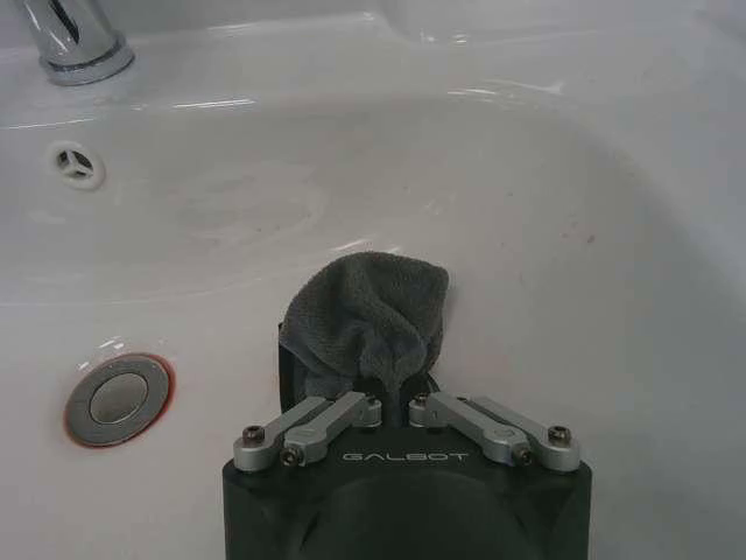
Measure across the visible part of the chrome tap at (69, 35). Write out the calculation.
Actual size: about 4.1 cm
Endpoints: (38, 48), (107, 20)
Size in pixels = sqrt((107 - 38)^2 + (48 - 20)^2) = 74 px
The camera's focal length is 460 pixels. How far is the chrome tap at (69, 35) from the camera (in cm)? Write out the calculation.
Distance = focal length * actual size / size in pixels = 460 * 4.1 / 74 = 25.5 cm
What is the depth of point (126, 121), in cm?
24.1
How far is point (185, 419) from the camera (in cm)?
26.0
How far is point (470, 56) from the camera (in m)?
0.244
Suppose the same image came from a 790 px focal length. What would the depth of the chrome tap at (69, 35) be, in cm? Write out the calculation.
Distance = focal length * actual size / size in pixels = 790 * 4.1 / 74 = 43.8 cm
